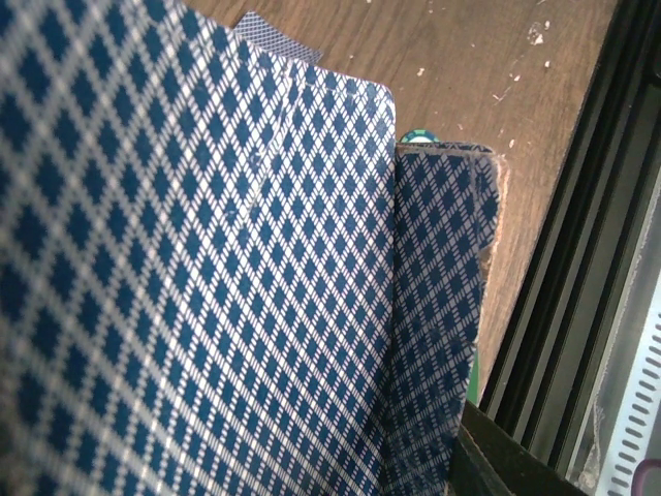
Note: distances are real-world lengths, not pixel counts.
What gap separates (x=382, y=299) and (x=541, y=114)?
0.385 meters

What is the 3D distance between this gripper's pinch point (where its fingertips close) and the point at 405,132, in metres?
0.294

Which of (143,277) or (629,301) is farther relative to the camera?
(629,301)

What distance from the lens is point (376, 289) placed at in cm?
7.0

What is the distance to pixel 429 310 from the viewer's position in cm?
6.6

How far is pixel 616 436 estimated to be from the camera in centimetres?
35.2

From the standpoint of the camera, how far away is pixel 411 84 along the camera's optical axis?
35.5 centimetres

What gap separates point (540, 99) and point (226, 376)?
0.418 metres

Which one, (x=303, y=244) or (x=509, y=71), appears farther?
(x=509, y=71)

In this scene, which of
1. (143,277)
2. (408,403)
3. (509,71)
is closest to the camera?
(143,277)

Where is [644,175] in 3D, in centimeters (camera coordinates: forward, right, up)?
(38.9, 30.2, 7.4)

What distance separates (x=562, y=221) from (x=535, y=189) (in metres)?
0.040

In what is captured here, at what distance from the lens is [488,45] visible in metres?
0.375

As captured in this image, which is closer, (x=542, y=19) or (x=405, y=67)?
(x=405, y=67)

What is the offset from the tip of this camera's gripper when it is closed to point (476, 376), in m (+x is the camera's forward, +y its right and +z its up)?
(0.239, 0.117, -0.069)

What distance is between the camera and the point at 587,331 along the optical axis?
35.9 cm

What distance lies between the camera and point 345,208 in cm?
6.4

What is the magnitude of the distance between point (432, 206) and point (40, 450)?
5.8cm

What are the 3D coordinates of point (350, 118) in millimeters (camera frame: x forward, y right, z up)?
(63, 2, 21)

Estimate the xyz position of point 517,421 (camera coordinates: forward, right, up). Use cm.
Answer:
(33.8, 15.4, -14.3)

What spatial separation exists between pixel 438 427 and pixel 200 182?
5.3cm

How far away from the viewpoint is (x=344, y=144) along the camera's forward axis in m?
0.062

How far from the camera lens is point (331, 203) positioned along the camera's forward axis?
0.203 ft

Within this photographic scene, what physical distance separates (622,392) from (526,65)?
0.313 meters

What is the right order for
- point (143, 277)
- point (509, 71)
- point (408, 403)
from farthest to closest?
point (509, 71)
point (408, 403)
point (143, 277)

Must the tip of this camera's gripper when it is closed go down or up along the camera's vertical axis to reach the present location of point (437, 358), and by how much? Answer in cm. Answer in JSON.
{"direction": "up", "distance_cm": 1.7}

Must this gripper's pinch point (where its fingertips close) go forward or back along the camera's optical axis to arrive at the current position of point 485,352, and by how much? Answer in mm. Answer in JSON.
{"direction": "forward", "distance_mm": 245}
